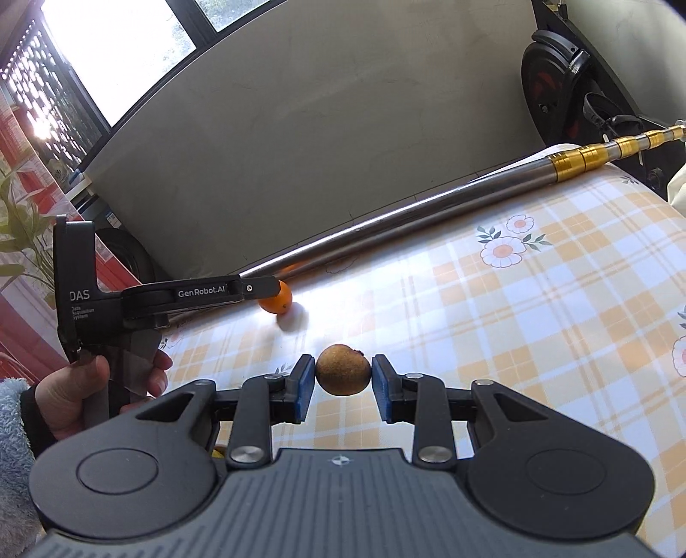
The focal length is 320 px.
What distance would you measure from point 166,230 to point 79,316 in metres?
1.53

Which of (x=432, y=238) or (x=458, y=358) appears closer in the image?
(x=458, y=358)

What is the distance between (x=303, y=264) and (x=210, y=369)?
0.16 m

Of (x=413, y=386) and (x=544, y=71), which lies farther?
(x=544, y=71)

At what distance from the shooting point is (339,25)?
0.88m

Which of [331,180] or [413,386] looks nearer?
[413,386]

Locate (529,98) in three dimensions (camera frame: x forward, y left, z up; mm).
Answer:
(879, -693, 677)

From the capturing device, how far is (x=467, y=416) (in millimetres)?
84

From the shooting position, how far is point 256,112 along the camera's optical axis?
1.12 meters

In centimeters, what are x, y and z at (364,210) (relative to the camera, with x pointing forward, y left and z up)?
(140.8, -10.7, 32.3)

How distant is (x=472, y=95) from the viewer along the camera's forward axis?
102.6 centimetres

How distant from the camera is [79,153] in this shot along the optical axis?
129.7 centimetres

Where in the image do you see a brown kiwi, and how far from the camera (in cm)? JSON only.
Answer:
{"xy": [343, 370], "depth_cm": 12.6}

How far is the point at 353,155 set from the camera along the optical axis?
1.24m

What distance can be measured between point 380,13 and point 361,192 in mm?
768

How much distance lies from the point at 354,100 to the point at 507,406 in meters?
1.25

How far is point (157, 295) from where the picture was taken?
0.631 ft

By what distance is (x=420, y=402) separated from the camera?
0.265 feet
